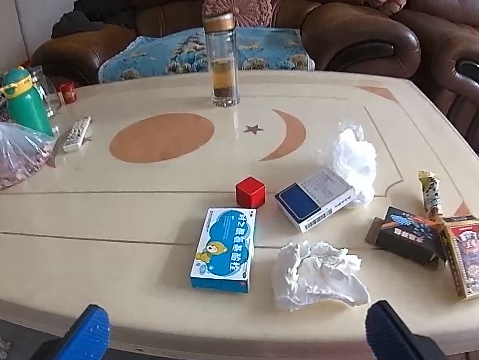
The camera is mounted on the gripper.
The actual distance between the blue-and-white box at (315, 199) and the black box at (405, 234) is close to 119 mm.
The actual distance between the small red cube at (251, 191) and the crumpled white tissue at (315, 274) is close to 145 mm.
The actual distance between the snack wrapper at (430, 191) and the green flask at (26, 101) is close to 752 mm.
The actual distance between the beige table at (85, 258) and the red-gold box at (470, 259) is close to 468 mm.
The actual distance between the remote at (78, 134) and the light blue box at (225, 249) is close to 470 mm.
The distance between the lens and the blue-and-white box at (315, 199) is 381 mm.
